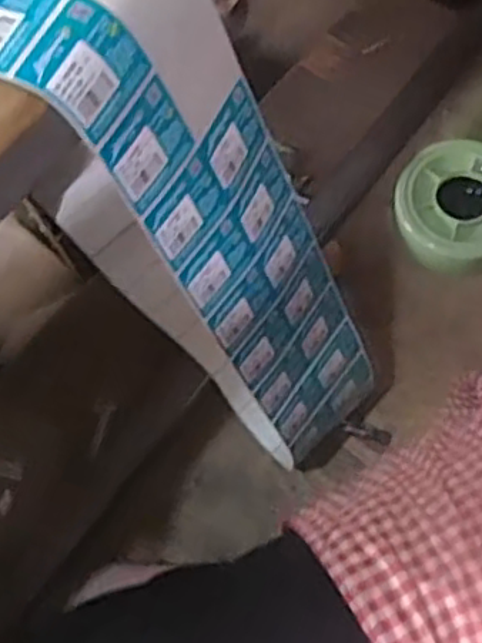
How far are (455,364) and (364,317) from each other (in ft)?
0.38

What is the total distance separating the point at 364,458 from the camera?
881 mm

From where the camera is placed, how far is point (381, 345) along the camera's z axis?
928 millimetres

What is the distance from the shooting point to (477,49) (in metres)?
1.06

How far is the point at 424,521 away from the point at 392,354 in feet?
1.70

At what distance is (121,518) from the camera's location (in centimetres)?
88.3

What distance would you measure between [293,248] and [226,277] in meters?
0.08

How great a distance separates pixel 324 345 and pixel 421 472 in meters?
0.25

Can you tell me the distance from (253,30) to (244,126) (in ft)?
2.51

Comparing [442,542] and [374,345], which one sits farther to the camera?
[374,345]

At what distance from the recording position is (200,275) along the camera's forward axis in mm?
502

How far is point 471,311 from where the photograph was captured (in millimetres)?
952

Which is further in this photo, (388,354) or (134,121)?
(388,354)

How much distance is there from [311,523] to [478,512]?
85 mm

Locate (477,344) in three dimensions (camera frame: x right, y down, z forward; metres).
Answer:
(0.275, 0.025, 0.961)

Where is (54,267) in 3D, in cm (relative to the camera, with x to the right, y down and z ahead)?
(-22.8, -6.8, 101.4)

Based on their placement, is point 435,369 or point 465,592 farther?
point 435,369

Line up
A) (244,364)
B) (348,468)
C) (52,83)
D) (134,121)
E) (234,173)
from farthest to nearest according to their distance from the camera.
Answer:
(348,468) > (244,364) > (234,173) > (134,121) > (52,83)

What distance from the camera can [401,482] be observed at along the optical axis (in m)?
0.45

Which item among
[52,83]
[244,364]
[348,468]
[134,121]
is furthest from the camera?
[348,468]

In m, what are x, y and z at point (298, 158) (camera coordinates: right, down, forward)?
(0.073, -0.204, 1.014)

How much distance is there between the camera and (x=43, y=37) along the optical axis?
0.36 m

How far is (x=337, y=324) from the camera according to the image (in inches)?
27.22
